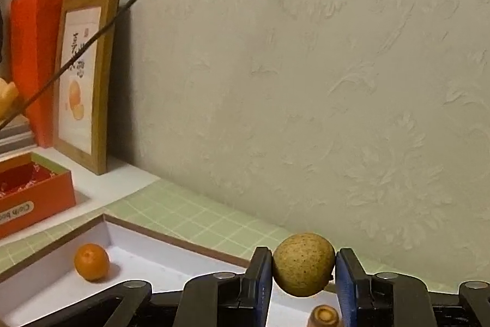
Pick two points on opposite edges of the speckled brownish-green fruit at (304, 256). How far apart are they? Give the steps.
True size ~ 2.2 cm
Edge pixels: (303, 297), (305, 233)
Size in the image = sqrt((305 - 303)**2 + (297 - 233)**2) = 64 px
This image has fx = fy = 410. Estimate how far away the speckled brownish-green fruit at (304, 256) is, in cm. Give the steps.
Distance from the camera = focal length * true size / size in the image = 410 * 2.2 / 64 = 14.1 cm
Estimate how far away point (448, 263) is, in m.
0.463
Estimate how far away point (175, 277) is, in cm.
44.5
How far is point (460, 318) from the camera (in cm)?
8.6
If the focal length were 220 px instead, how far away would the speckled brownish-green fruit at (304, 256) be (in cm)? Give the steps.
Distance from the camera = focal length * true size / size in the image = 220 * 2.2 / 64 = 7.6 cm
